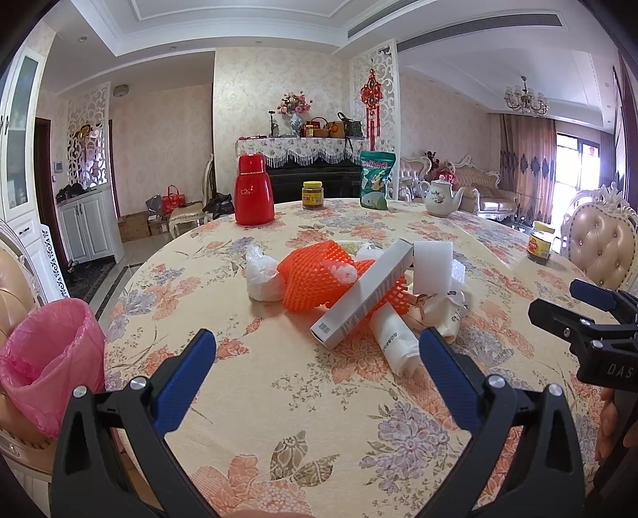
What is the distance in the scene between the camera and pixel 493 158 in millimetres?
4138

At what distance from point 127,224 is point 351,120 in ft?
12.13

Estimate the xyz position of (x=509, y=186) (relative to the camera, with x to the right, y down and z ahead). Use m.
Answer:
(4.161, -1.658, 3.947)

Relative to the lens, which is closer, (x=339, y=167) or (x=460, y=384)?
(x=460, y=384)

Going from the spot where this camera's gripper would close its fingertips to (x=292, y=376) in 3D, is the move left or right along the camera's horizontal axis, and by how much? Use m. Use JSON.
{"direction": "left", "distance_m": 0.027}

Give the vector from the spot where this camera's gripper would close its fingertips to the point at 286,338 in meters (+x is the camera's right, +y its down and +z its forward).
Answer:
(-0.039, 0.060, 0.168)

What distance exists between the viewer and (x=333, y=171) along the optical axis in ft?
8.74

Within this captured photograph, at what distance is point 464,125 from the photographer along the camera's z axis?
143.52 inches

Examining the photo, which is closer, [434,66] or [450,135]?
[434,66]

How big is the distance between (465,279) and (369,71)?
302.8cm

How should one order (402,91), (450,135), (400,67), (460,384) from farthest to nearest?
(450,135)
(402,91)
(400,67)
(460,384)

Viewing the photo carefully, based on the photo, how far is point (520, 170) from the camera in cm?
359.1

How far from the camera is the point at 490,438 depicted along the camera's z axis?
41 mm

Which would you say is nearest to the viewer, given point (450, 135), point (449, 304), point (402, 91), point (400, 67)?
point (449, 304)

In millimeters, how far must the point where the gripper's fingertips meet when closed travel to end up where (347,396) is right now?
131

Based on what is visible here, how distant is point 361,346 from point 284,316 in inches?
4.66

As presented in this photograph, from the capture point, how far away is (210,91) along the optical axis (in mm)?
2992

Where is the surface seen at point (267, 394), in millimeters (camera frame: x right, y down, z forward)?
(-50, 131, 216)

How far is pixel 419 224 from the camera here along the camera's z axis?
782 millimetres

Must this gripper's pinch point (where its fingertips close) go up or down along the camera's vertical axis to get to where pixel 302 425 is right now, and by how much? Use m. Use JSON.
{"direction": "down", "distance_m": 0.110}

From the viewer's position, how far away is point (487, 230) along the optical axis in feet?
2.48

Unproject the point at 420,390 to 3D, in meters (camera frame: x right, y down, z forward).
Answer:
(0.105, 0.132, 0.213)

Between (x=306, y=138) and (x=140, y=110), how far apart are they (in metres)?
2.98

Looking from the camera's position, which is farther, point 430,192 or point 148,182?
point 148,182

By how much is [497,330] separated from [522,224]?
5159mm

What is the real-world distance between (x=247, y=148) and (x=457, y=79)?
364.1 centimetres

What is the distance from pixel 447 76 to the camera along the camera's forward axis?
106.92 inches
